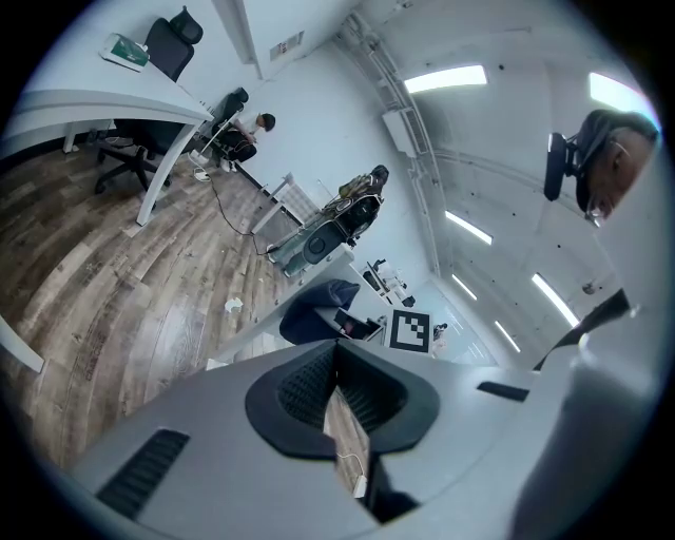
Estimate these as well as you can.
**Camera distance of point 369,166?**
313 cm.

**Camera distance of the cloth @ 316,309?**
24 cm.

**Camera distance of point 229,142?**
173 cm.

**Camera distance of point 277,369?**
8 cm.

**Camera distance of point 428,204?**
374 cm.

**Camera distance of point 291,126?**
228 cm.

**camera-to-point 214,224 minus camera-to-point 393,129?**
-123 cm.

